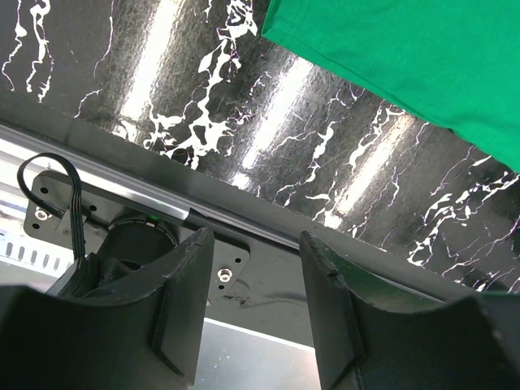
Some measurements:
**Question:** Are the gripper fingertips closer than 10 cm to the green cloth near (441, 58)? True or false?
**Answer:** False.

